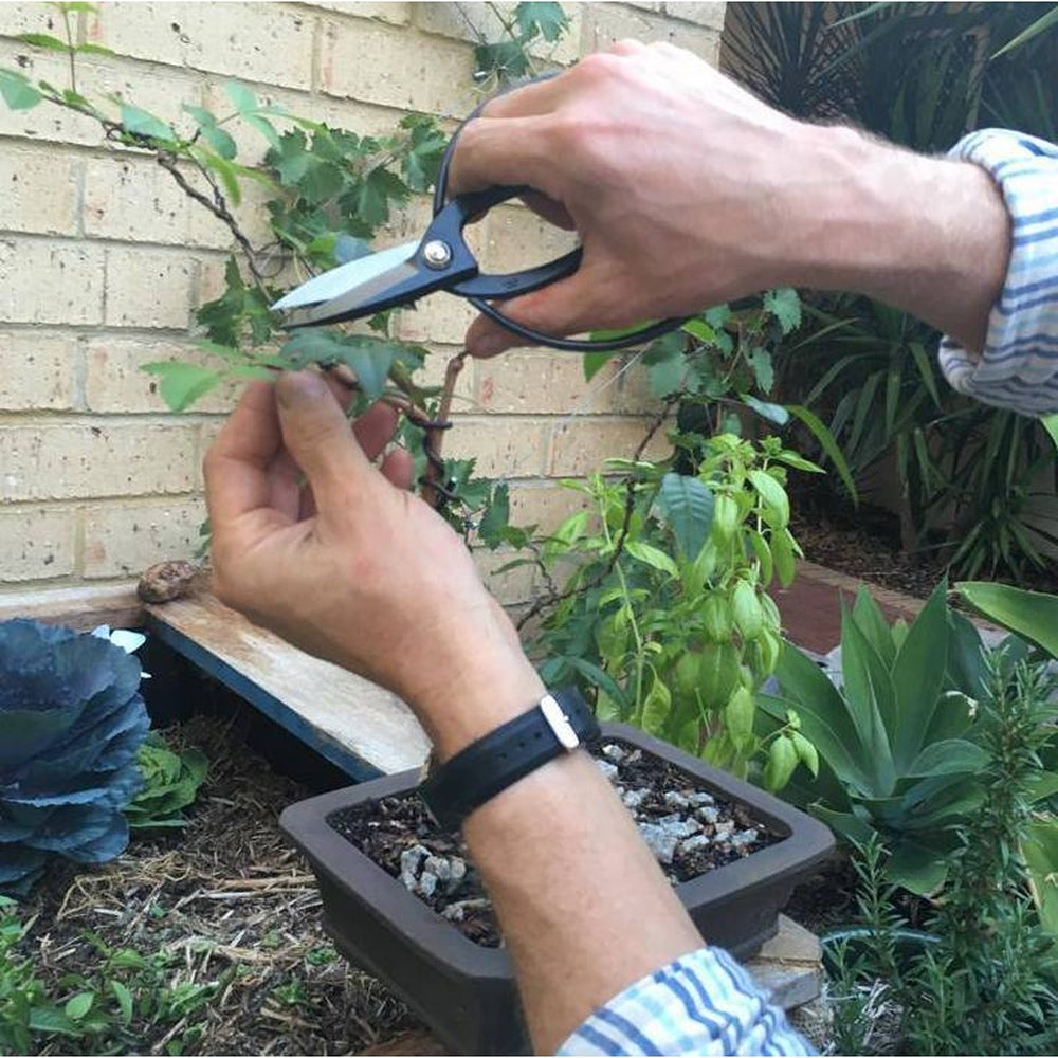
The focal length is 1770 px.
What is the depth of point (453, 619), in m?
0.863
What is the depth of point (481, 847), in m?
0.854
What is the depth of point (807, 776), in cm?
139.1
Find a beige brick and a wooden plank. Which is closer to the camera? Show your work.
Beige brick: at (133, 382), depth ≈ 151.9 cm
Wooden plank: at (295, 687), depth ≈ 137.6 cm
Compare the depths: 137.6 < 151.9
Closer to the camera: wooden plank
